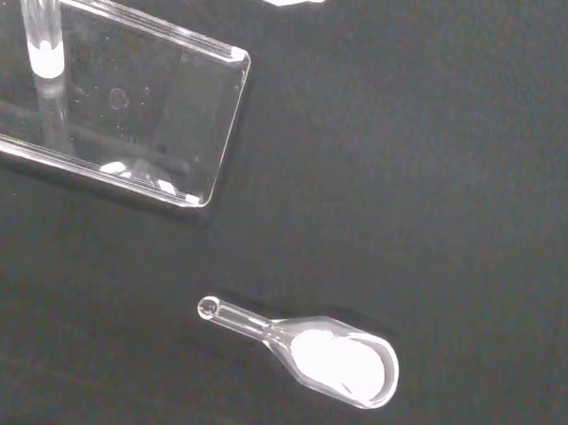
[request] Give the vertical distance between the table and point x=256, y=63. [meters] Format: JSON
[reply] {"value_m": 0.000}
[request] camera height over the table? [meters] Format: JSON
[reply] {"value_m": 0.329}
